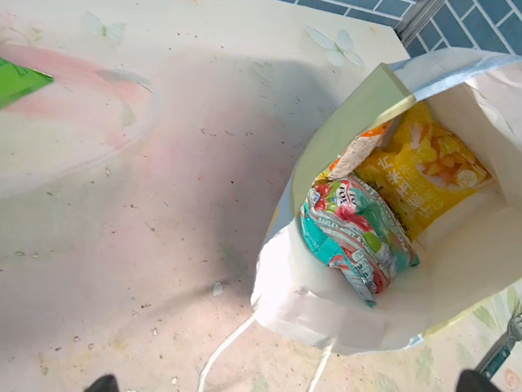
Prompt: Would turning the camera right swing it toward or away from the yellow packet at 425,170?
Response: Toward.

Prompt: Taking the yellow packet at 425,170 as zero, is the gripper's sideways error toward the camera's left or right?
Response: Left.

